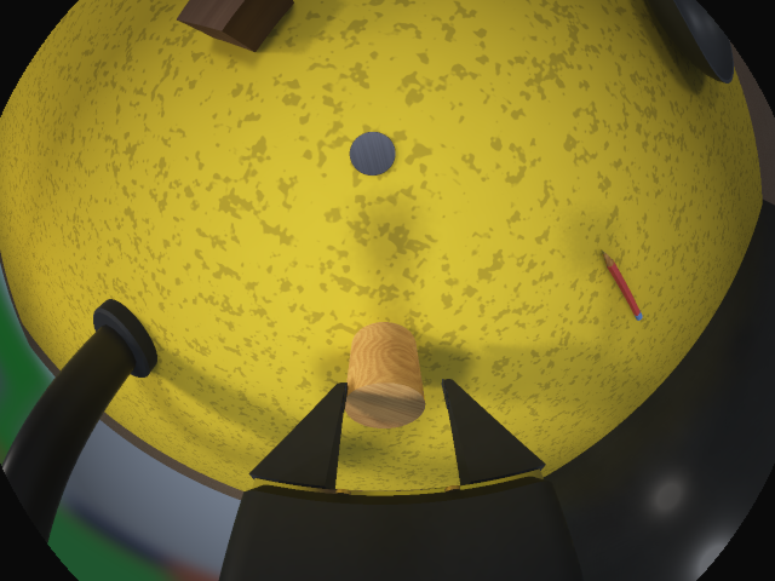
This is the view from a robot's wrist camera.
Q1. Determine if the end effector, advanced 2.2 cm along its pointing direction, would still be short of the coin located at x=372, y=153.
[A] Yes
[B] No
A1. [A] Yes

Q2. Is the coin located at x=372, y=153 leftwards compared to the claw?
[A] No
[B] Yes
A2. [B] Yes

Q3. Which side of the fingers is the surface at x=280, y=214 on, and how far over?
[A] left: 6.3 cm
[B] right: 6.3 cm
A3. [A] left: 6.3 cm

Q4. Is the pencil located at x=623, y=285 positioned to the left or right of the gripper in this frame?
[A] left
[B] right
A4. [B] right

Q5. what is distance of the pencil located at x=623, y=285 to the camera
[A] 7.1 cm
[B] 15.2 cm
A5. [B] 15.2 cm

Q6. What is the projected distance from the fingertips to the surface at x=442, y=396 along the approach direction?
[A] 3.2 cm
[B] 14.7 cm
[C] 5.3 cm
[D] 8.8 cm
A6. [C] 5.3 cm

Q7. 3 cm forward along the gripper axis — would that still leave it short of the surface at x=280, y=214?
[A] No
[B] Yes
A7. [B] Yes

